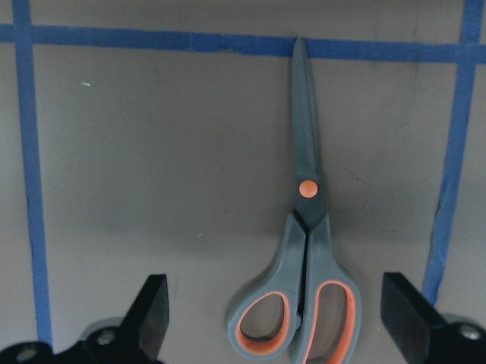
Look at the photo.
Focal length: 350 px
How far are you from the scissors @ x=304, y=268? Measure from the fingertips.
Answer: 5.2 centimeters
